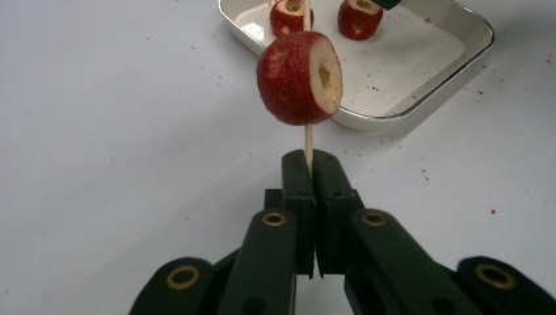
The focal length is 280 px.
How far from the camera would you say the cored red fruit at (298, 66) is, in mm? About 71 mm.
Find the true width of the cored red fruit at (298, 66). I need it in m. About 0.025 m.
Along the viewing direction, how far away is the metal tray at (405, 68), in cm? About 18.8 cm.
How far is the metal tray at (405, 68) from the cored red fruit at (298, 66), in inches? About 5.8 in.
